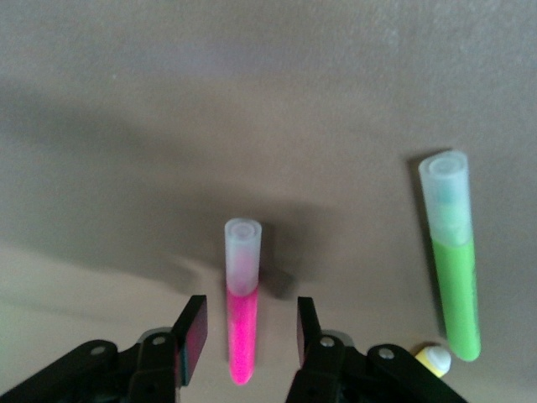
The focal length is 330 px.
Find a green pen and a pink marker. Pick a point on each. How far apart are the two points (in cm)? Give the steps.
Green pen: pixel (445, 171), depth ≈ 11.1 cm
Pink marker: pixel (243, 232), depth ≈ 13.5 cm
Difference in the image plane ≈ 7.5 cm
Depth difference = 13.5 - 11.1 = 2.4 cm
Straight-line distance = sqrt(difference in the image plane^2 + depth difference^2) = sqrt(7.5^2 + 2.4^2) = 7.9 cm
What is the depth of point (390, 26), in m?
0.09
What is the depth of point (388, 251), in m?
0.15
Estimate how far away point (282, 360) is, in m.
0.21
